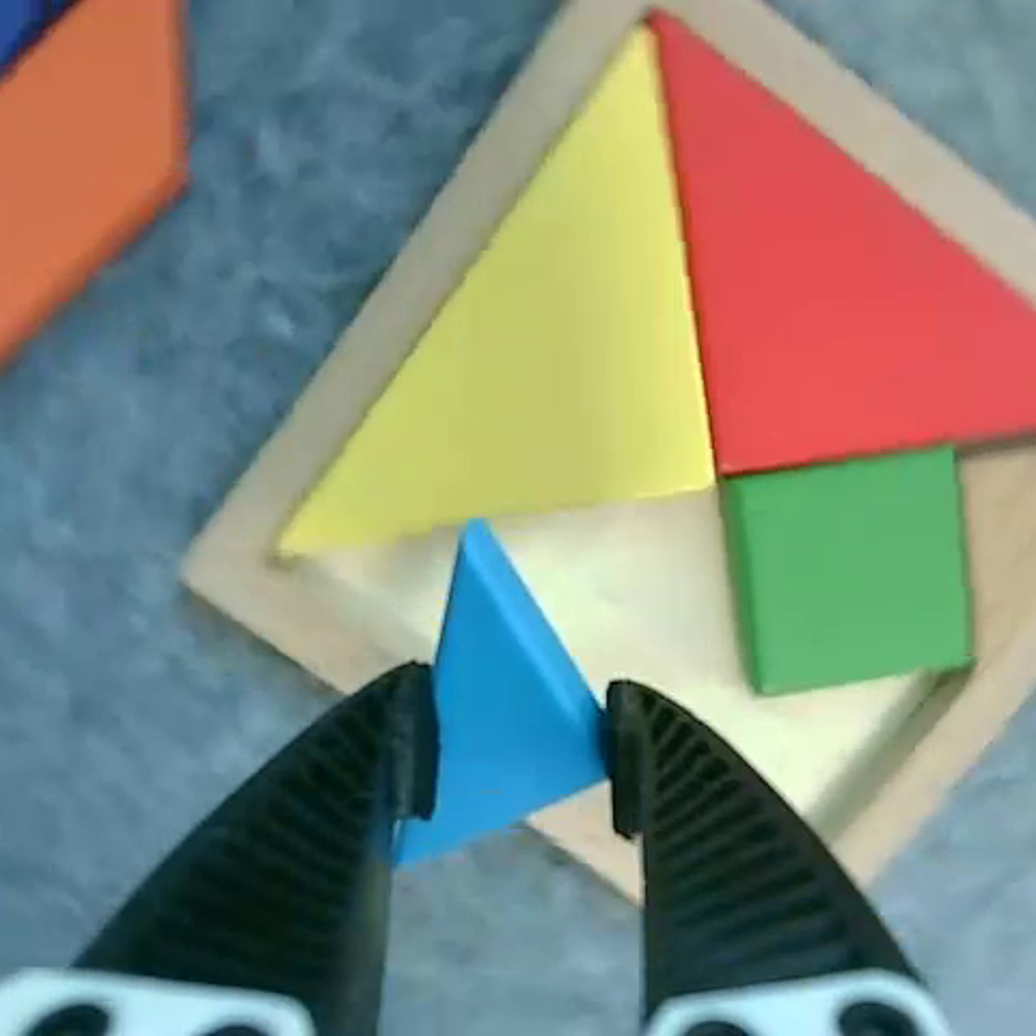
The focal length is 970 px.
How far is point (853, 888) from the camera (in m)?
0.087
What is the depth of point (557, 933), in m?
0.168
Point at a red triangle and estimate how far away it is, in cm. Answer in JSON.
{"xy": [838, 283], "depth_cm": 14.5}
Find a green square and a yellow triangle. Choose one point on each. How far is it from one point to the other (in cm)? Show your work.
Green square: pixel (842, 566), depth ~ 15.1 cm
Yellow triangle: pixel (525, 367), depth ~ 14.5 cm
Gap across the image ~ 5.7 cm
Depth gap = 15.1 - 14.5 = 0.6 cm
Straight-line distance = sqrt(gap across the image**2 + depth gap**2) = sqrt(5.7**2 + 0.6**2) = 5.7 cm
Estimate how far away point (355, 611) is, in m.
0.156
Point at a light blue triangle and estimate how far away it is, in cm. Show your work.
Location: (497, 700)
Edges: (433, 690), (602, 726)
Apparent span = sqrt((602 - 433)**2 + (726 - 690)**2) = 173 px
True span ~ 2.1 cm
Depth = focal length * true span / apparent span = 970 * 2.1 / 173 = 11.8 cm
